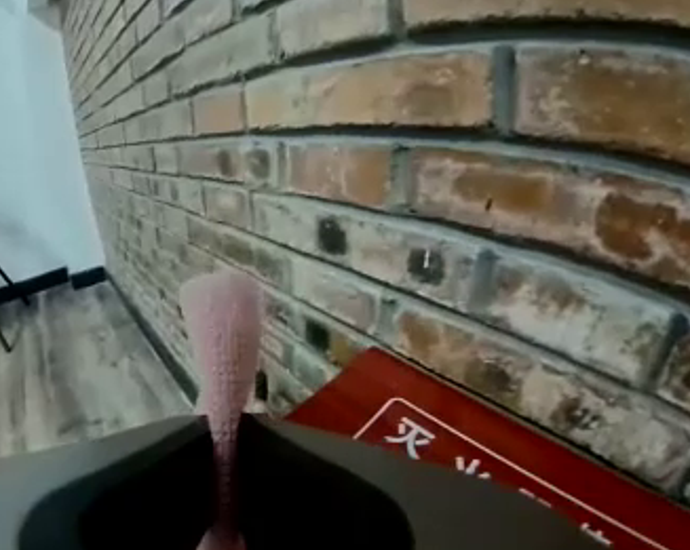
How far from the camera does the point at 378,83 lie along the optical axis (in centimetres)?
20.9

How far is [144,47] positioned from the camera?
0.39 m

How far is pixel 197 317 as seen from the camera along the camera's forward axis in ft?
0.33

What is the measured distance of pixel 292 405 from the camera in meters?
0.43

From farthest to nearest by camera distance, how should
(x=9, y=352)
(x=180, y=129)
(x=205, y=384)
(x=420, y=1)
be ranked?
(x=9, y=352) > (x=180, y=129) > (x=420, y=1) > (x=205, y=384)

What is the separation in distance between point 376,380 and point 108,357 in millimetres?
1085

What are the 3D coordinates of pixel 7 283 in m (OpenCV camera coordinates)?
(-1.580, 0.059, 0.963)

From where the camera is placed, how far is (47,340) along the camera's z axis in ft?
2.93

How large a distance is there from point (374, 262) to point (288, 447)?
0.20 metres

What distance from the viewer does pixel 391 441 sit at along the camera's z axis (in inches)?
7.33

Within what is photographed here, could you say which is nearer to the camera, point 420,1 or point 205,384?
point 205,384

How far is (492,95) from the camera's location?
0.562ft

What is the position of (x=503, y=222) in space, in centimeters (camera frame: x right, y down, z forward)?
(9.6, -3.0, 19.5)

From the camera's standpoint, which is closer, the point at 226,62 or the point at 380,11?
the point at 380,11

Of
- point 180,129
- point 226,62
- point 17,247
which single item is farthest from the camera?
point 17,247

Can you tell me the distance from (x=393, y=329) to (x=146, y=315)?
96.5 centimetres

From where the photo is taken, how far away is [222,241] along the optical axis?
0.42 meters

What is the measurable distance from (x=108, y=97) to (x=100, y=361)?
2.854 feet

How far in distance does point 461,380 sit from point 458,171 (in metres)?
0.15

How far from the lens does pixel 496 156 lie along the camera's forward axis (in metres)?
0.18

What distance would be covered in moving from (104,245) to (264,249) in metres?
1.33

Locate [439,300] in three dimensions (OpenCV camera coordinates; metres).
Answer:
(0.069, 0.018, 0.240)
